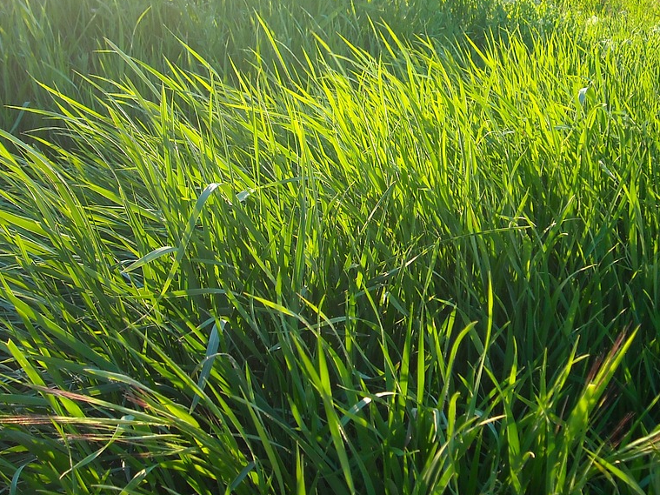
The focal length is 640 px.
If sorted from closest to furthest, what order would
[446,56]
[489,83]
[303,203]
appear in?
[303,203], [489,83], [446,56]

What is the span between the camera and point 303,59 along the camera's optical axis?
2521 mm

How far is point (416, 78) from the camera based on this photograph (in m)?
2.10

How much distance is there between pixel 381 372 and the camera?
102 centimetres

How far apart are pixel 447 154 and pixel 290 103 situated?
1.73 feet

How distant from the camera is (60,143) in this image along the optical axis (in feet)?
7.23

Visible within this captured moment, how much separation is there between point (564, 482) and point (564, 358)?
27 centimetres

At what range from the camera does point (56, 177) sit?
4.43ft

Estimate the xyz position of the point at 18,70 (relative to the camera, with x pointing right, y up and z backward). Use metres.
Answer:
(-1.12, 0.64, -2.26)

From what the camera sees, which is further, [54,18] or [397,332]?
[54,18]

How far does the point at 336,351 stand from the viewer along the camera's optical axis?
4.18ft

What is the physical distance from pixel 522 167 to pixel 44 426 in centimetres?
115

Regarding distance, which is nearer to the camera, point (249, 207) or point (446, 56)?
point (249, 207)

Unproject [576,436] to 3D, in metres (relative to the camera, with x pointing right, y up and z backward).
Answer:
(0.34, -0.26, -0.92)

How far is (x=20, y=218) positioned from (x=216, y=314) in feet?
1.69

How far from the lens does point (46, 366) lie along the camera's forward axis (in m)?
1.19

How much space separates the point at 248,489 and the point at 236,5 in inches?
93.3

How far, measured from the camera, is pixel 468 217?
133 centimetres

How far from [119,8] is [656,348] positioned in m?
2.14

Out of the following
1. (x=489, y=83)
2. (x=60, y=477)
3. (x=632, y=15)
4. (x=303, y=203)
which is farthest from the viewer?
(x=632, y=15)

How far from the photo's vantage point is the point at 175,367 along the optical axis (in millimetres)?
1053

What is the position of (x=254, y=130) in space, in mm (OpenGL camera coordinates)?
(-182, 284, -1522)
